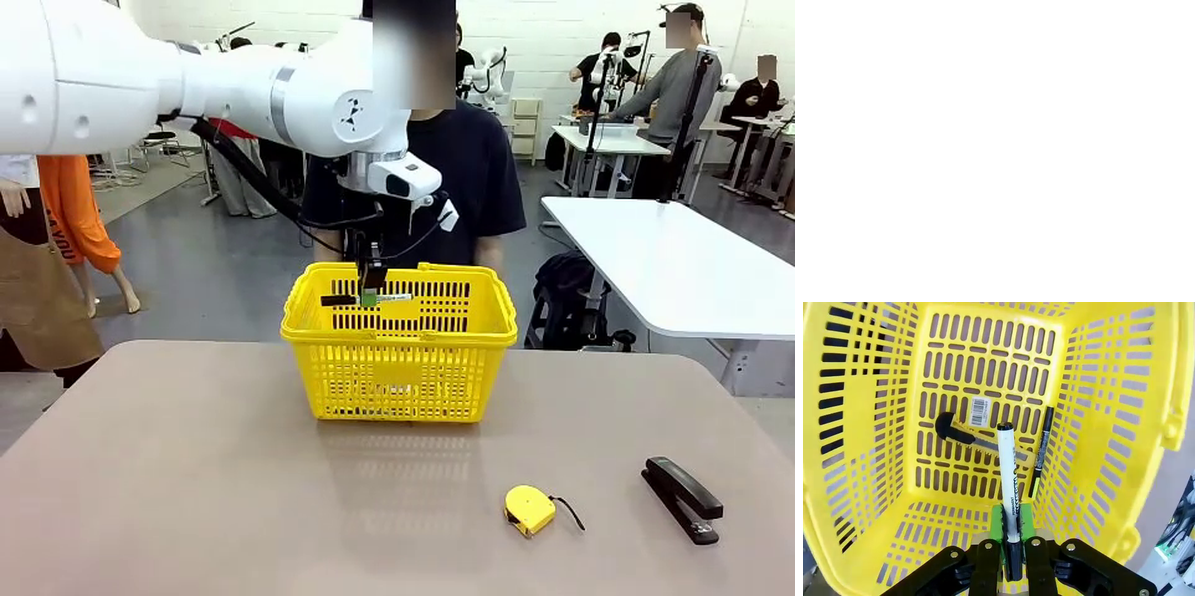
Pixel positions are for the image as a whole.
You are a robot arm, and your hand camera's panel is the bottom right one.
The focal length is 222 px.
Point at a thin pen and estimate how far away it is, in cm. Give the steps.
Position in the image: (1041, 452)
Edge pixels: (1032, 497), (1051, 406)
Size in the image = √((1051 - 1032)² + (497 - 406)²) = 93 px
Real size ≈ 13.0 cm
Depth = focal length · real size / size in the image = 222 · 13.0 / 93 = 31.0 cm
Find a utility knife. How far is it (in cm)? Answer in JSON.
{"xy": [965, 431], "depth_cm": 27.9}
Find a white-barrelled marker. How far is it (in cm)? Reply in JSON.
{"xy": [1008, 480], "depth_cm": 13.1}
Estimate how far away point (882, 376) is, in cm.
19.8
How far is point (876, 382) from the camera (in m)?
0.189
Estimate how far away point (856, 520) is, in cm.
19.1
